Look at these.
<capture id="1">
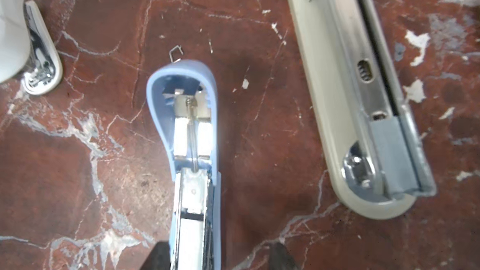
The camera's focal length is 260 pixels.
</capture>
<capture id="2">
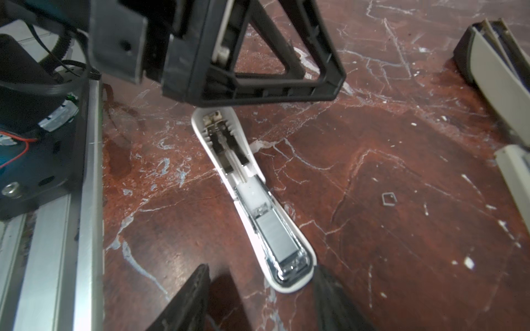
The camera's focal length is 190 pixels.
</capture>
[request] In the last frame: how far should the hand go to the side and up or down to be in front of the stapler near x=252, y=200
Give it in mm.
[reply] left by 2 mm, up by 15 mm
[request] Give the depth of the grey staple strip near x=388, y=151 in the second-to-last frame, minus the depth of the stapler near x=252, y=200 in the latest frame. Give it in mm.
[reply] -23 mm
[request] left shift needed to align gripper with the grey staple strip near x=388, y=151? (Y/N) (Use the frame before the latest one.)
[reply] N
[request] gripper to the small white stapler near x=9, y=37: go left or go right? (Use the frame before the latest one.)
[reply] left
